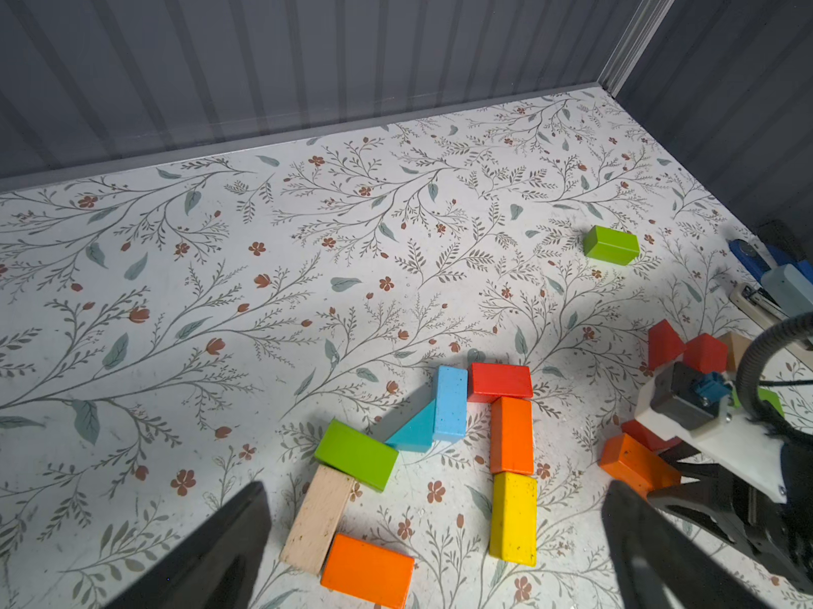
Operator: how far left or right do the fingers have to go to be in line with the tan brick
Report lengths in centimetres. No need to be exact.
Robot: Left: 8 cm
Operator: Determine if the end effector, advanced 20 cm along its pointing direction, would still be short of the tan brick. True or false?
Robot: False
